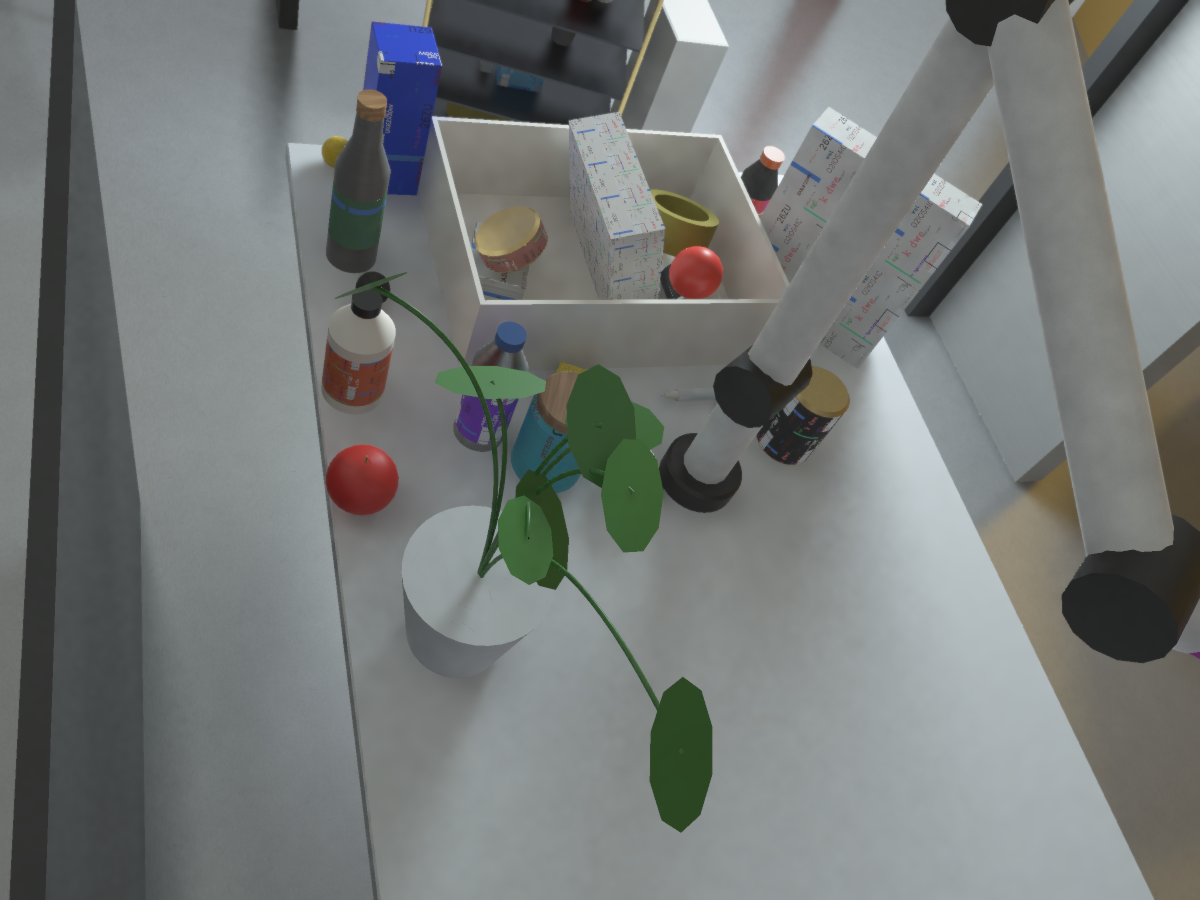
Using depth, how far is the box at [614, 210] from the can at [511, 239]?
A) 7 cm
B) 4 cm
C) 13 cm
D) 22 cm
C
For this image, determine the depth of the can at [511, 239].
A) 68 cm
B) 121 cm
B
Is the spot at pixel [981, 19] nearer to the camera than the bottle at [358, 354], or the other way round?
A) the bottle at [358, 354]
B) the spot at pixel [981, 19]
B
